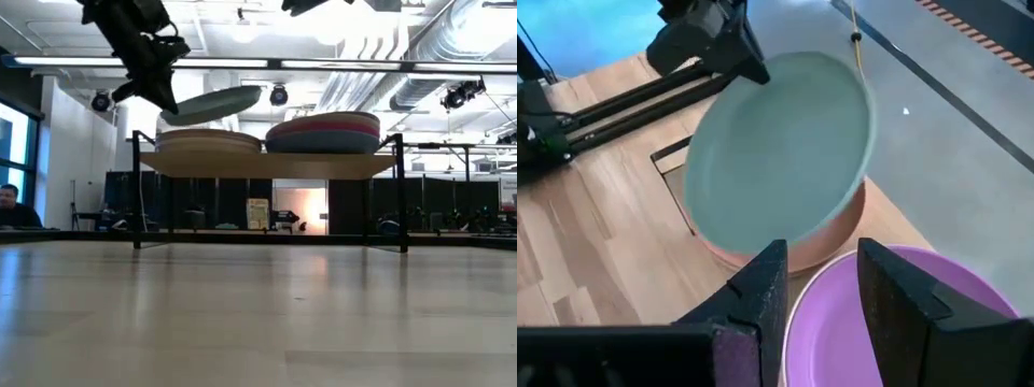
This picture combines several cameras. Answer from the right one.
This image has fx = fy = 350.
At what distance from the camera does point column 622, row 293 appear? roughly 48.5 centimeters
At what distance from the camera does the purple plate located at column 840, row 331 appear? roughly 29.1 centimeters
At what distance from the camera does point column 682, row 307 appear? roughly 47.7 centimeters
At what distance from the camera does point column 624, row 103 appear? roughly 64.2 centimeters
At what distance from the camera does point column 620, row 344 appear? roughly 3.6 centimeters
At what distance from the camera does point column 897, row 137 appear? roughly 170.9 centimeters
